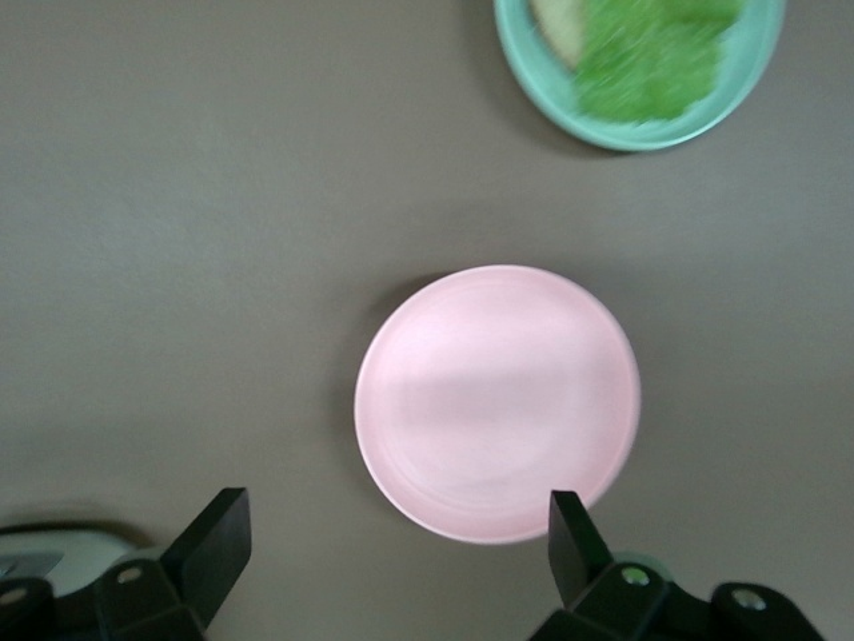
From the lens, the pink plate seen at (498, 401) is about 38 centimetres away.
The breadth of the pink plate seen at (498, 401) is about 20 centimetres.
